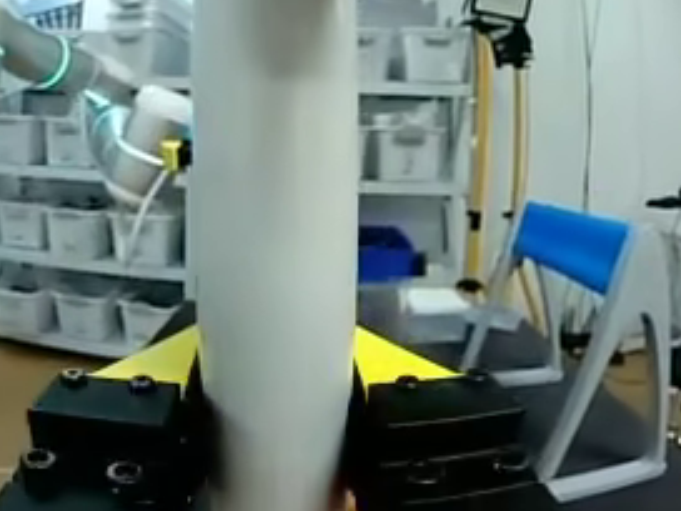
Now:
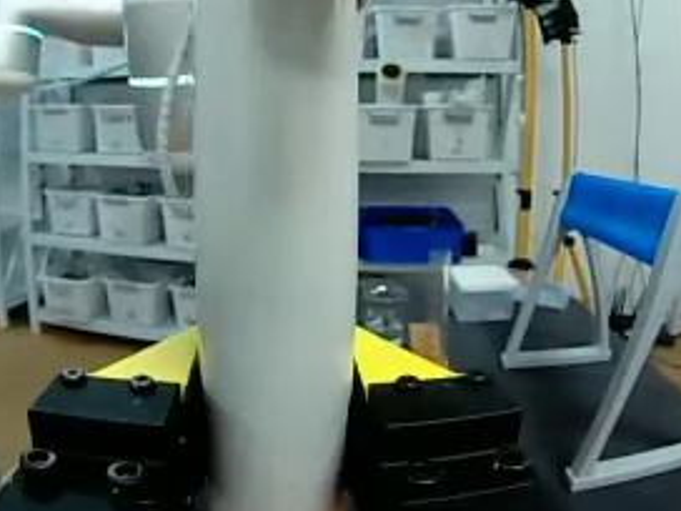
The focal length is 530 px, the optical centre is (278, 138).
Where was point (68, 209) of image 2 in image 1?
[18, 221]
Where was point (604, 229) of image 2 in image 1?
[557, 256]
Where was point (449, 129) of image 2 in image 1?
[400, 150]
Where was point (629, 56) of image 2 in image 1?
[581, 81]
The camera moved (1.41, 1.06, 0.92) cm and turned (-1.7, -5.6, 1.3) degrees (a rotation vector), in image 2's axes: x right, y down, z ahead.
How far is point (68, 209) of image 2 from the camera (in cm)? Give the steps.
Same point in image 1: (18, 221)
Lens distortion: too large to triangulate
Depth by eye: about 251.2 cm
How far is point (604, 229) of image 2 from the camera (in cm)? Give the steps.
Same point in image 1: (557, 256)
Lens distortion: too large to triangulate
Depth by eye: about 47.0 cm
